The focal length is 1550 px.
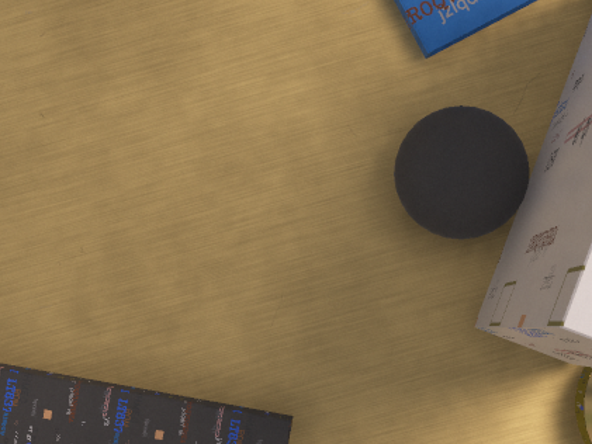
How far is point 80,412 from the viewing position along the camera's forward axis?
76.7cm

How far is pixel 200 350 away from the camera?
2.664ft

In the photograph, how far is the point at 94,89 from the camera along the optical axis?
2.697 ft

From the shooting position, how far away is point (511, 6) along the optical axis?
31.64 inches

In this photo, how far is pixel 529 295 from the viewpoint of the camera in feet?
2.07

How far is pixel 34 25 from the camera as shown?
825mm

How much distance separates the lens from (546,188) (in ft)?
2.36

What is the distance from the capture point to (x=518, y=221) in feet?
2.59

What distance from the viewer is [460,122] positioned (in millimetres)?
759
